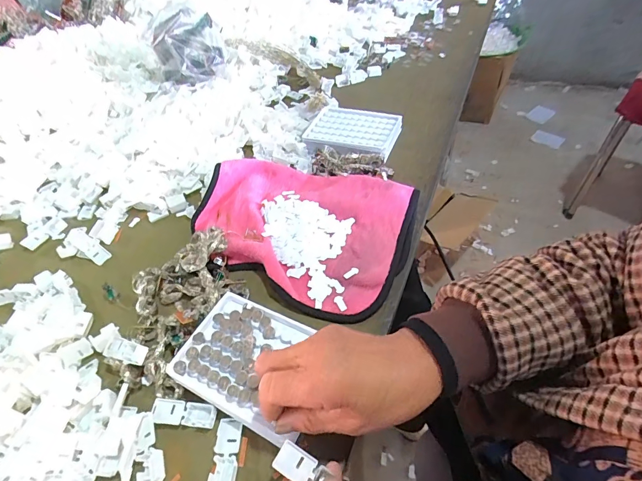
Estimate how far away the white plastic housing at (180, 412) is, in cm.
33.0
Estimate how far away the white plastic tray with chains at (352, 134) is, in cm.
56.9
